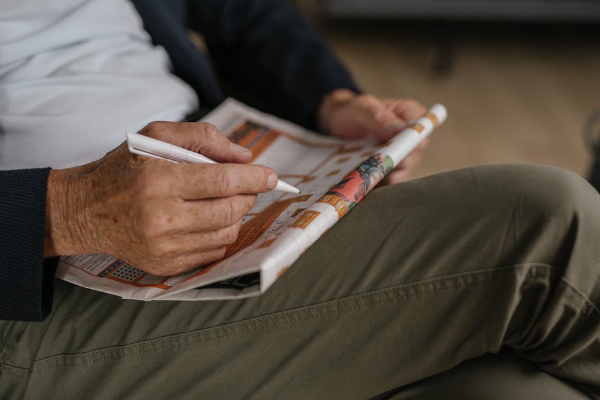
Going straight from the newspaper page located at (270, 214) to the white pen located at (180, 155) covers 11 centimetres.
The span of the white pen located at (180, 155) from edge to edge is 1 centimetre.
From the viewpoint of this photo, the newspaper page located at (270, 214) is 68 centimetres away.
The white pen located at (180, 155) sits 60 centimetres from the camera.
